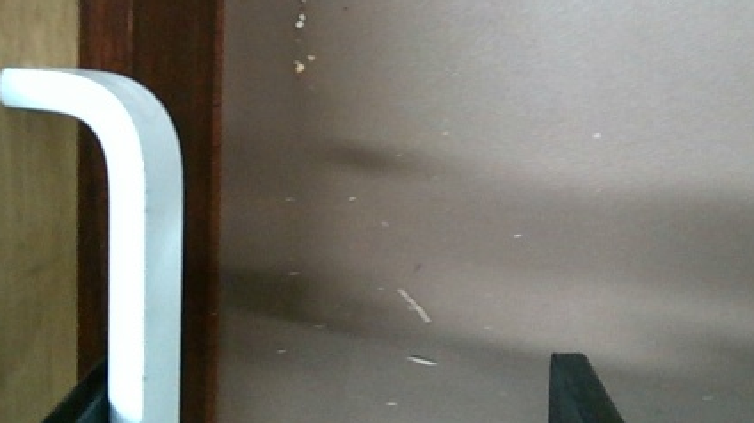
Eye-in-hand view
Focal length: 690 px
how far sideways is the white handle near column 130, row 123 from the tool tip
Should be 1.5in left.
